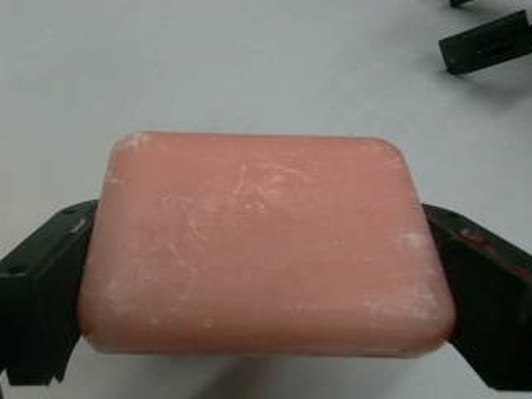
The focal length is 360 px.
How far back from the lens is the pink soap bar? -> ~7.2 cm
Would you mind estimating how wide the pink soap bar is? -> ~4.9 cm
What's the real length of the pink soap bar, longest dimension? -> ~7.2 cm
